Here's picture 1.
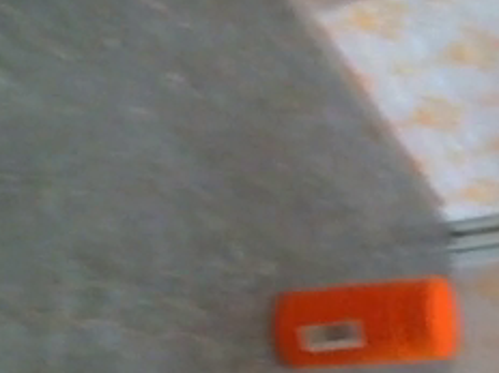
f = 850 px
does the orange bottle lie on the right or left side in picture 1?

right

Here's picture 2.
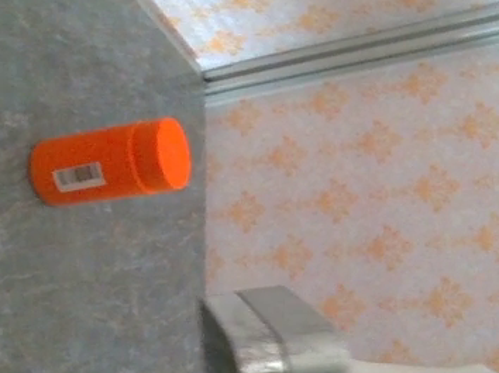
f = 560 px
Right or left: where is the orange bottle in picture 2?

left

